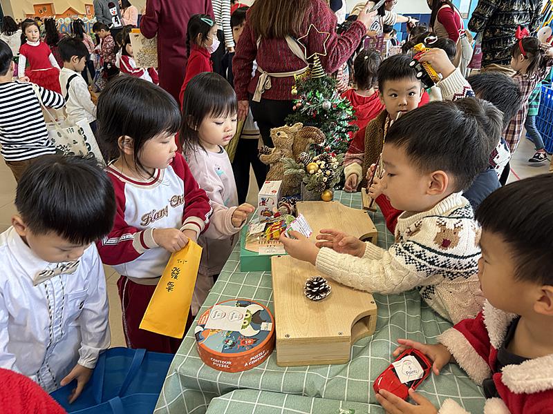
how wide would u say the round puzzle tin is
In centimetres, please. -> Somewhere near 15.2 centimeters.
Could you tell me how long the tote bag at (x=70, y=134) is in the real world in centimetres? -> Around 38.7 centimeters, longest side.
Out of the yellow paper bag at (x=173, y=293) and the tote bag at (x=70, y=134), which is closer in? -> Looks like the yellow paper bag.
